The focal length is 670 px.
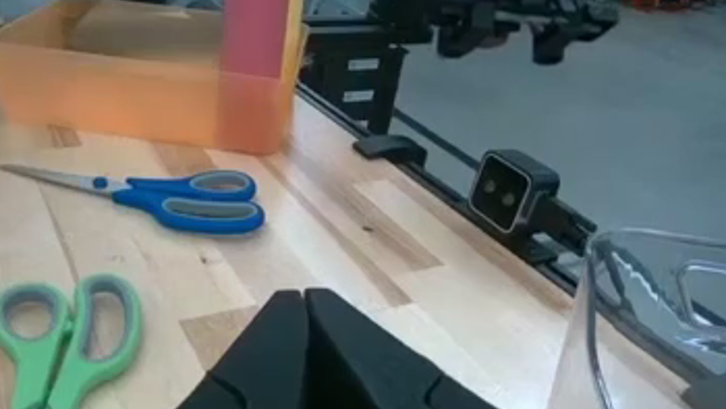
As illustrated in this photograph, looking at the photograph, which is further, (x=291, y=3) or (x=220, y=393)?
(x=291, y=3)

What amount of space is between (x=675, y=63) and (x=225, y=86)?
4.326 meters

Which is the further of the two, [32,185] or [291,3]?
[291,3]

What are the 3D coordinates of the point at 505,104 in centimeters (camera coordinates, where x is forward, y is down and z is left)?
(320.7, -45.5, -62.7)

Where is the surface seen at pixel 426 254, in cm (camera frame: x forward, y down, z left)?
(44.9, 3.2, -3.9)

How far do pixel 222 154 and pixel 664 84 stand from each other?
12.423ft

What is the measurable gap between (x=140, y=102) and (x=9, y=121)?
0.394 ft

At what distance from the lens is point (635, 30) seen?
4.973 metres

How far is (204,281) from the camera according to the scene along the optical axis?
379 millimetres

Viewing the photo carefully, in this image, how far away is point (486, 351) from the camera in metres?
0.373

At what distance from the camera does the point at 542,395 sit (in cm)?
35.3

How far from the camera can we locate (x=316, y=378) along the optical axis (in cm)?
8.6

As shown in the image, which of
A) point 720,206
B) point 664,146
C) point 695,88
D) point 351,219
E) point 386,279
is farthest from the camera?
point 695,88

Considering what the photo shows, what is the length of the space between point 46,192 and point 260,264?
0.163 m

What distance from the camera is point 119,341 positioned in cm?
32.0

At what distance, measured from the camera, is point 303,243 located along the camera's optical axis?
435mm

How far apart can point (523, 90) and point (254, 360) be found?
3528 mm

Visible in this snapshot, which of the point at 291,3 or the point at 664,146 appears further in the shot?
the point at 664,146

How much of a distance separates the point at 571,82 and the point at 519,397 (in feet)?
11.652

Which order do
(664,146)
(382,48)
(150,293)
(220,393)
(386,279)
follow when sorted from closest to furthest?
(220,393), (150,293), (386,279), (382,48), (664,146)

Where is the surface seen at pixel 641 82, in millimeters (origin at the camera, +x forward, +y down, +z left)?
(3855, -654, -1456)

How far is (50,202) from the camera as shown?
0.424m

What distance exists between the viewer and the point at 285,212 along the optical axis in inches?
18.39
